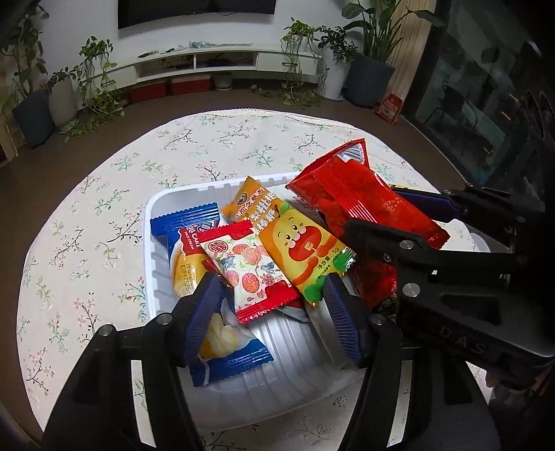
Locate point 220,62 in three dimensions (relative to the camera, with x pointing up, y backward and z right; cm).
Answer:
(144.2, -149.5, -46.3)

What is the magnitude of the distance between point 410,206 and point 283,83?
81.76 inches

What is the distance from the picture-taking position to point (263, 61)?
1.510 metres

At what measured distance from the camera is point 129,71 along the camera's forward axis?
1113 mm

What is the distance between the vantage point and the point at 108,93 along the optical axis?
1.106 meters

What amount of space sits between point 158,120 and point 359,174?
5.298 ft

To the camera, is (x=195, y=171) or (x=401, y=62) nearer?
(x=195, y=171)

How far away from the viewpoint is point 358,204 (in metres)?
0.134

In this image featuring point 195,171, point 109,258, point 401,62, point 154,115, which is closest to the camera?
point 109,258

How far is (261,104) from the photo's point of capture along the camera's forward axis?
1.563m

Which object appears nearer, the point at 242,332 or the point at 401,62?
the point at 242,332

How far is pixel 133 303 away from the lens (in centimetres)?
14.5

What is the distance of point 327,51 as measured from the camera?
5.057ft

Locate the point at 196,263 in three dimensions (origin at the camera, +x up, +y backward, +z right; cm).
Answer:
(-2.6, -13.3, -4.9)

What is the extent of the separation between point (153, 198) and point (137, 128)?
1.484 m

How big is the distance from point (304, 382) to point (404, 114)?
306.2cm

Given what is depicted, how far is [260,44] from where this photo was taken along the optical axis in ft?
4.852

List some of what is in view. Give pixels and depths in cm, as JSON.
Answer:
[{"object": "small lychee-print packet", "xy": [247, 269], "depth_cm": 13.4}, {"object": "blue cake packet", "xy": [194, 239], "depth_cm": 14.2}, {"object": "white tray", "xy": [150, 243], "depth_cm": 14.7}]
